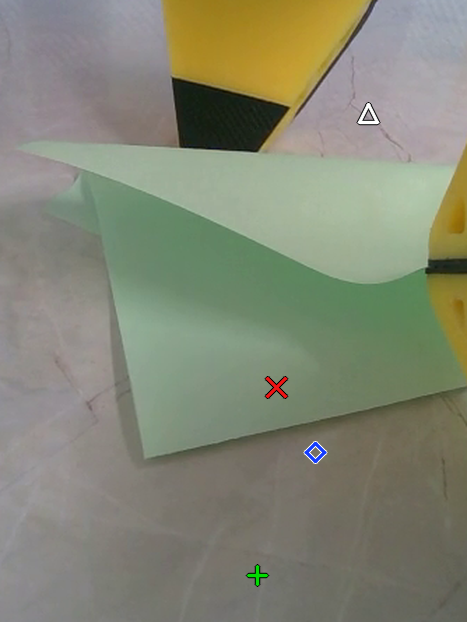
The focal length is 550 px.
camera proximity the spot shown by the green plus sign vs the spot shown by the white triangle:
spot shown by the green plus sign
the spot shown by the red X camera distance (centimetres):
9
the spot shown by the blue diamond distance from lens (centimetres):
9
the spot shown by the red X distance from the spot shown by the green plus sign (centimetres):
3
